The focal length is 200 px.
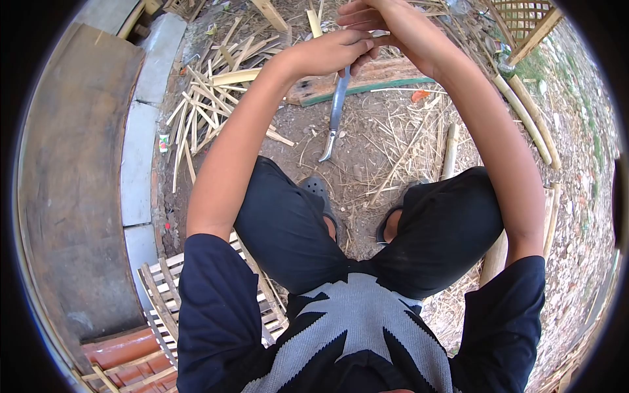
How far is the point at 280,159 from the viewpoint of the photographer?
766mm

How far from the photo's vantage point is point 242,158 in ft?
0.71

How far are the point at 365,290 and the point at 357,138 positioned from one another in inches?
21.36

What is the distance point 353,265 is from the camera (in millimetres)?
491

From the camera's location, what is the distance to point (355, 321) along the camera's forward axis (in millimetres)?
287

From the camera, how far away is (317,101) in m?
0.71

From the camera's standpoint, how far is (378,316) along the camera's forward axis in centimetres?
26.9

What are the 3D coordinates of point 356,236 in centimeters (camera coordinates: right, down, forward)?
(13.3, 12.1, 71.9)

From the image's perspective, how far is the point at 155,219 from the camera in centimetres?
79.9

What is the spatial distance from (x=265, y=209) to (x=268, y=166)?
6.9 cm

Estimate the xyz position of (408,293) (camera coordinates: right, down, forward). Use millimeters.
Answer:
(189, 192, 366)

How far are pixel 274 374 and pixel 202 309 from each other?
105mm

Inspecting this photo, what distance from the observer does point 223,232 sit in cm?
25.1

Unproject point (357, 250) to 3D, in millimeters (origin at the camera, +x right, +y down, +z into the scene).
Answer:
(138, 175, 717)

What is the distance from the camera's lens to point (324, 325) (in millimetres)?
267

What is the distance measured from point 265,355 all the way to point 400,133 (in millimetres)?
764

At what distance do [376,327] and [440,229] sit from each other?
18.2 cm
